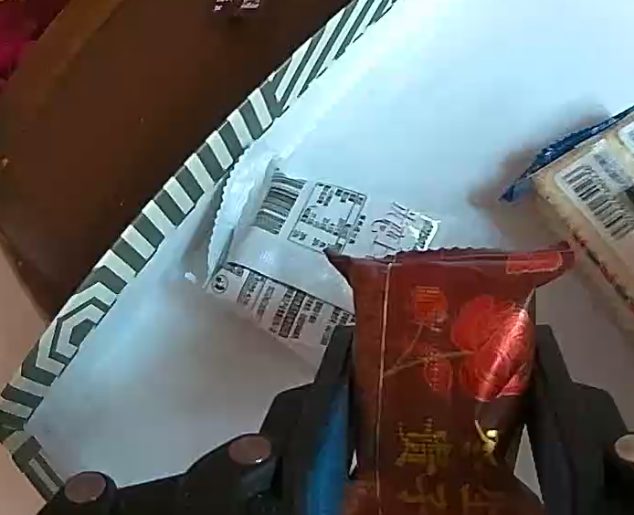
| the surface at (x=459, y=96) depth value | 206 mm |
| nearer of the surface at (x=572, y=308) and the surface at (x=449, y=184) | The surface at (x=572, y=308) |
| depth of the surface at (x=475, y=33) | 216 mm |
| the surface at (x=224, y=246)–the surface at (x=459, y=96) distance | 107 mm |
| less depth (the surface at (x=224, y=246) vs the surface at (x=470, y=61)) | The surface at (x=224, y=246) |
| depth of the surface at (x=621, y=370) | 156 mm |
| d(the surface at (x=449, y=184), the surface at (x=475, y=33)) | 75 mm |
